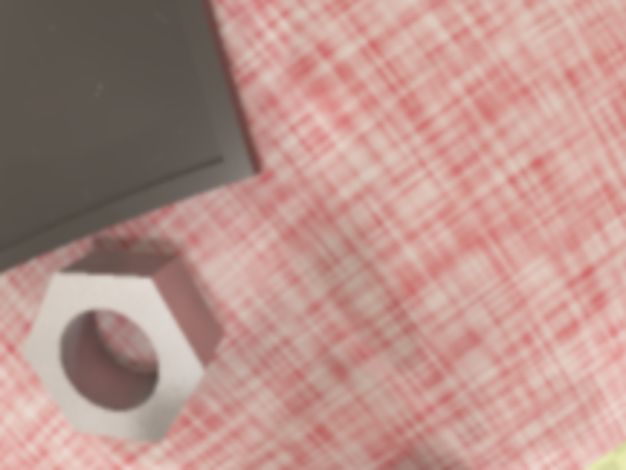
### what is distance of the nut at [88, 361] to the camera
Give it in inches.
4.7 in

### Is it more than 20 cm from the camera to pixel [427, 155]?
no

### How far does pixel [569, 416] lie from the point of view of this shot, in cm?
12.5 cm

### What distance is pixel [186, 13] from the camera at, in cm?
10.1 cm

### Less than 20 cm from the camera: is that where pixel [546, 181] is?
yes

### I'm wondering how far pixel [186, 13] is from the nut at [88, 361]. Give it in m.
0.082 m

